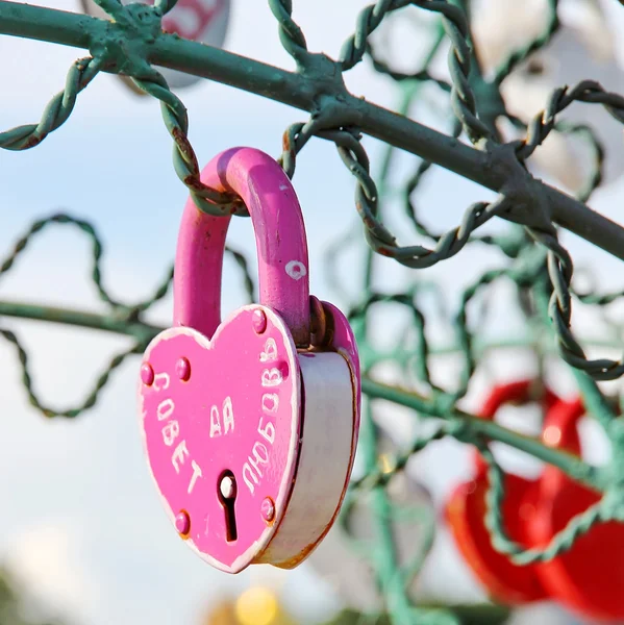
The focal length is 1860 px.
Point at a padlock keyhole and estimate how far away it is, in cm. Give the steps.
Position in the image: (228, 503)
Edges: (226, 471), (231, 542)
Size in pixels = sqrt((231 - 226)^2 + (542 - 471)^2) = 71 px
Real size ≈ 2.0 cm
Distance = focal length * real size / size in pixels = 1860 * 2.0 / 71 = 52.4 cm
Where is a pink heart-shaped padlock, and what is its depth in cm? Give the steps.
Position in the image: (249, 385)
Edges: (246, 148), (252, 560)
Size in pixels = sqrt((252 - 246)^2 + (560 - 148)^2) = 412 px
Real size ≈ 11.4 cm
Distance = focal length * real size / size in pixels = 1860 * 11.4 / 412 = 51.5 cm
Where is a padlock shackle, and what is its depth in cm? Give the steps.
Position in the image: (269, 240)
Edges: (208, 338), (254, 150)
Size in pixels = sqrt((254 - 208)^2 + (338 - 150)^2) = 194 px
Real size ≈ 5.5 cm
Distance = focal length * real size / size in pixels = 1860 * 5.5 / 194 = 52.7 cm
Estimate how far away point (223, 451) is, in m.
0.516
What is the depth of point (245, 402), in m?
0.507
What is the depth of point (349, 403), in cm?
50.4
